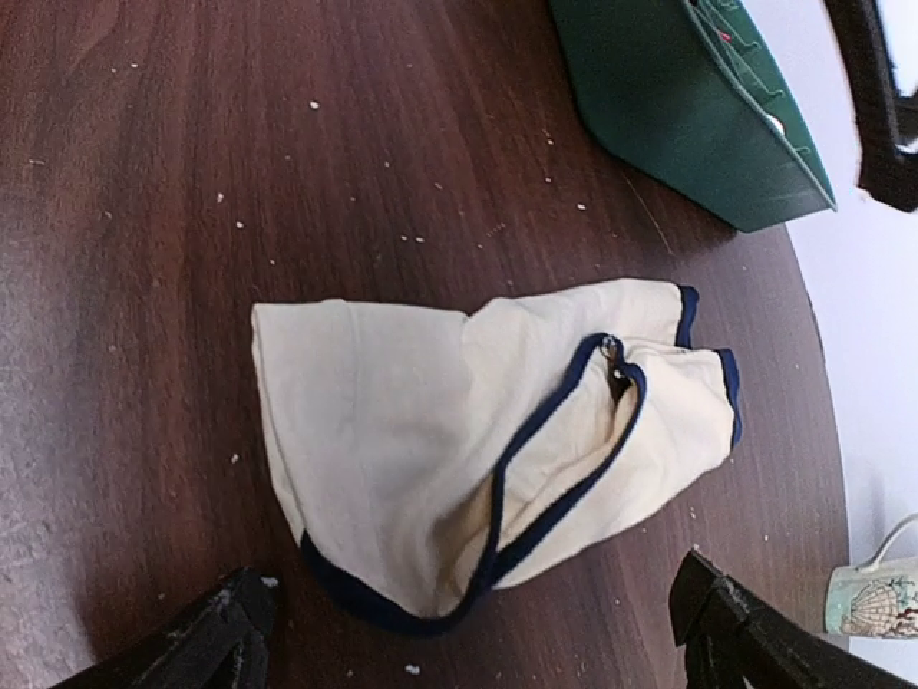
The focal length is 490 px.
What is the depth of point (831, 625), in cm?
33.5
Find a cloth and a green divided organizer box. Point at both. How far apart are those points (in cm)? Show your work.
Cloth: pixel (453, 451), depth: about 13.0 cm
Green divided organizer box: pixel (683, 96), depth: about 18.5 cm
Difference across the image: about 17.2 cm
Depth difference = 18.5 - 13.0 = 5.5 cm
Distance = sqrt(difference across the image^2 + depth difference^2) = sqrt(17.2^2 + 5.5^2) = 18.1 cm
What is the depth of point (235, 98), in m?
0.127
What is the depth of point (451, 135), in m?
0.176
